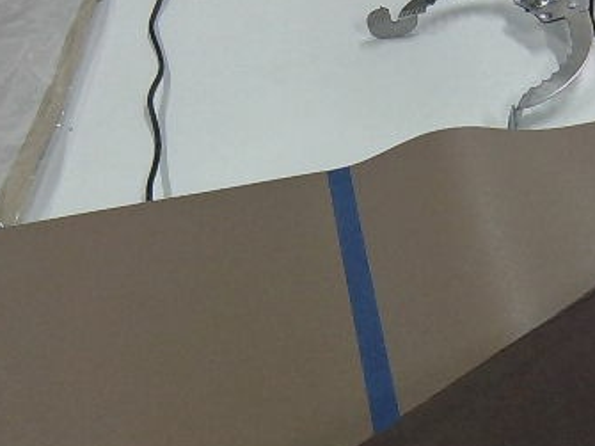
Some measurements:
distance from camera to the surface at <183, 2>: 64.9 centimeters
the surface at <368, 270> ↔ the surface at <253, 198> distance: 6.6 centimeters
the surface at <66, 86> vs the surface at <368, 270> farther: the surface at <66, 86>
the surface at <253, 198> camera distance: 36.3 centimeters
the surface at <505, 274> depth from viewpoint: 31.4 centimeters
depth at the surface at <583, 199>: 33.2 centimeters
